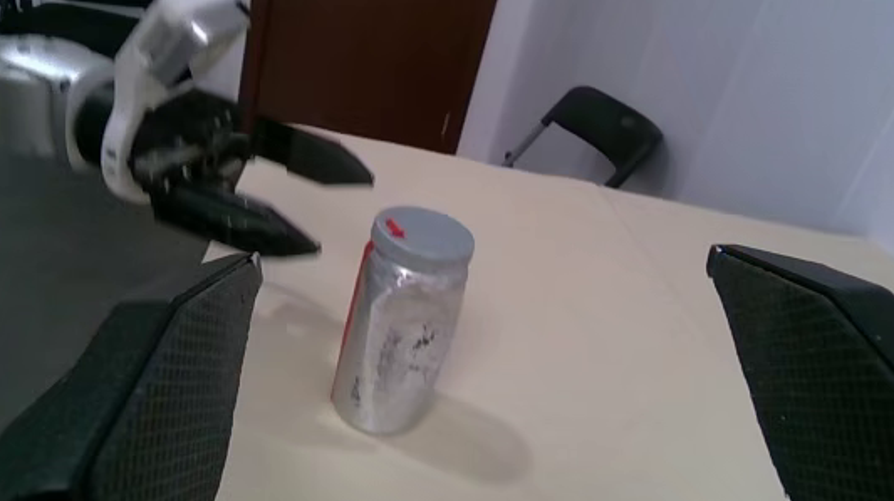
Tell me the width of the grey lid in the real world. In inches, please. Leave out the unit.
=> 2
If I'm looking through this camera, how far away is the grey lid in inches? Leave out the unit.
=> 13
